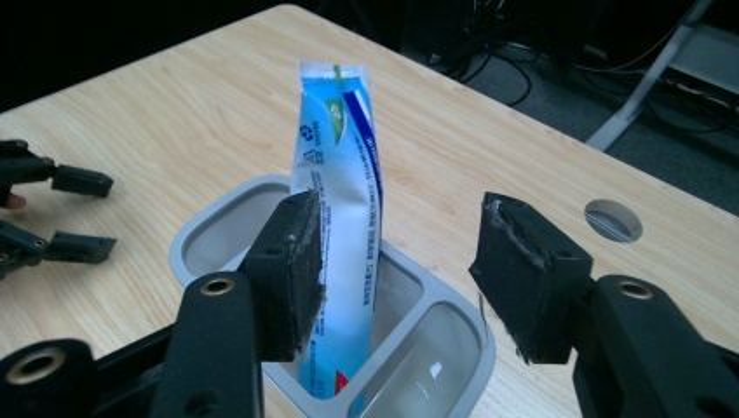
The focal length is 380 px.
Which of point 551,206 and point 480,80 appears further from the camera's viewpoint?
point 480,80

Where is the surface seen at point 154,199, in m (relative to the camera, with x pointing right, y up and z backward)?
(-0.193, 0.008, -0.339)

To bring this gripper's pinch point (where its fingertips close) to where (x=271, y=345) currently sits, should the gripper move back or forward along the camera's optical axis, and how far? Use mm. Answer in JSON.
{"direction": "back", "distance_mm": 36}

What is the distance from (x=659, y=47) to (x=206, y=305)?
1.96 meters

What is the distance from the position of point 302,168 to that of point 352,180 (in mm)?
21

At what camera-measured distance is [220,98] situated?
0.43 m

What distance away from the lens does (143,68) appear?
46.4 cm

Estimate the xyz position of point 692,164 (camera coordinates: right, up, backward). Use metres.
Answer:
(1.163, 0.158, -1.349)

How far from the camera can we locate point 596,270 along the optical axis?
307 mm

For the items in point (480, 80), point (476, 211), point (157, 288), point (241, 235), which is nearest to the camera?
point (241, 235)

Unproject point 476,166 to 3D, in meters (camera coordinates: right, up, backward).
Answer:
(0.107, 0.042, -0.377)

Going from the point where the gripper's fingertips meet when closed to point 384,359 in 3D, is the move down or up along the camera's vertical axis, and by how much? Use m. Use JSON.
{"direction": "down", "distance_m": 0.052}

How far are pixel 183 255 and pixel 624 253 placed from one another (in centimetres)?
33.5

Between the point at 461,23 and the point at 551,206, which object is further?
the point at 461,23

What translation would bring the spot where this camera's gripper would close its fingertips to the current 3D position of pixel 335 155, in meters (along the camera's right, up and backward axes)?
(-0.022, 0.027, -0.033)

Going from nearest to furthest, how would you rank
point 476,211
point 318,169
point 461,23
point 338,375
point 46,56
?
point 318,169, point 338,375, point 476,211, point 46,56, point 461,23

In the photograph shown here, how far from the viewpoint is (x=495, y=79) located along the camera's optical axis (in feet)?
5.35

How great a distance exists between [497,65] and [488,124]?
1.46m

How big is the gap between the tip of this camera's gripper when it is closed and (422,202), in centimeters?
23.7

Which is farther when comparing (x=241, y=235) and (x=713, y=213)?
(x=713, y=213)

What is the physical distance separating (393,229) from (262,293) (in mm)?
256

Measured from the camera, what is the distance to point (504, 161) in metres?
0.38

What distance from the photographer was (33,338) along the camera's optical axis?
10.15 inches

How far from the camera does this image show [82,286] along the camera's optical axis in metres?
0.28

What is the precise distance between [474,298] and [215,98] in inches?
13.83

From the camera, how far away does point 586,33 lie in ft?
4.22

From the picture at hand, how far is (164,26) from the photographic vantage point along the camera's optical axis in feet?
2.13
